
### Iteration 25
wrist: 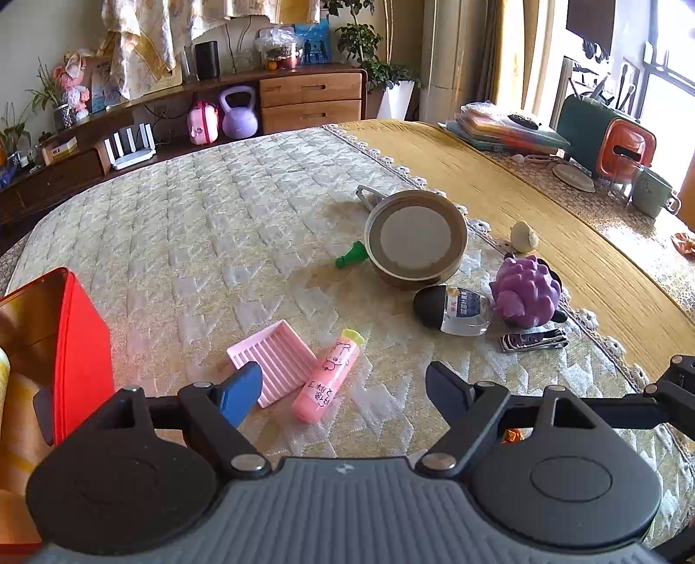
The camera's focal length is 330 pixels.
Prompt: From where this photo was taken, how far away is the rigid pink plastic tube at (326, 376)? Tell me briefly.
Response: I'd say 17.1 centimetres.

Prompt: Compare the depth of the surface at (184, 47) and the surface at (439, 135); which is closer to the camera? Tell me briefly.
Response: Looks like the surface at (439, 135).

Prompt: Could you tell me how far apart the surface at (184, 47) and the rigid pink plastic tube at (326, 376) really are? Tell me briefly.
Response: Somewhere around 177.6 centimetres.

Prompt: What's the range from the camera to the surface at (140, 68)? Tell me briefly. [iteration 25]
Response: Approximately 110.3 centimetres.


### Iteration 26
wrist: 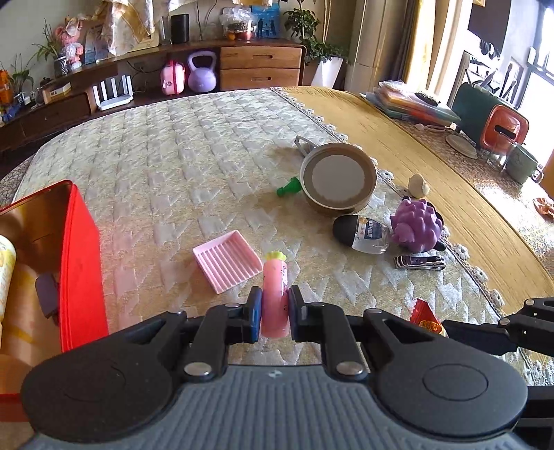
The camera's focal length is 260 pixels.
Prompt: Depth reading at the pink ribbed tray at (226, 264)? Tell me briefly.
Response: 20.4 centimetres from the camera.

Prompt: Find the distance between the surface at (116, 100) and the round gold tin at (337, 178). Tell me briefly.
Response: Estimated: 168.9 centimetres.

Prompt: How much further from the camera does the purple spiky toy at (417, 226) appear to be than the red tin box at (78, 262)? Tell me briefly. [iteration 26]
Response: About 5.9 centimetres.

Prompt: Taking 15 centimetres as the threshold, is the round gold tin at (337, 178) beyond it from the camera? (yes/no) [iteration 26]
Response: yes

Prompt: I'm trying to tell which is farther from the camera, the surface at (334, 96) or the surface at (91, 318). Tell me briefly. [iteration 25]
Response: Looks like the surface at (334, 96).

